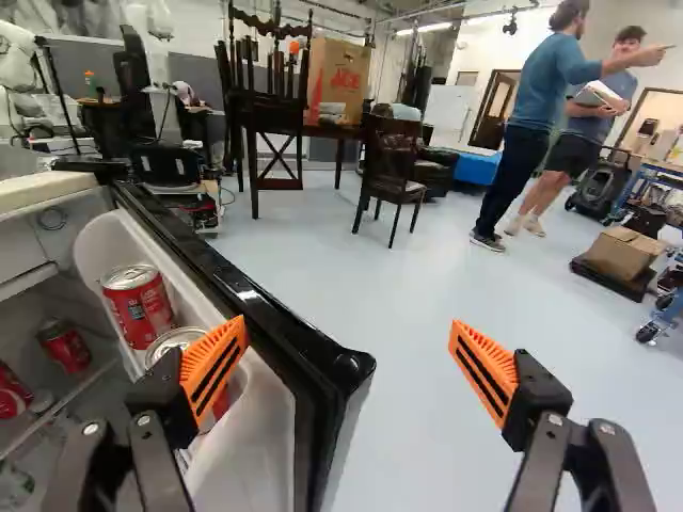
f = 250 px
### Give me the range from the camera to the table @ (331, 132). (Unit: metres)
2.125 metres

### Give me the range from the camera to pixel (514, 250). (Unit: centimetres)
243.1 centimetres

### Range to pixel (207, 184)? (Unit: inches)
63.1 inches

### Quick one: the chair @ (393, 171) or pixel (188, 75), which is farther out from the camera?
Pixel (188, 75)

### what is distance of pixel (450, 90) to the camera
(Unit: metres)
6.210 metres

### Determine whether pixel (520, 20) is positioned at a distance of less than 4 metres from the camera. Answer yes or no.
No

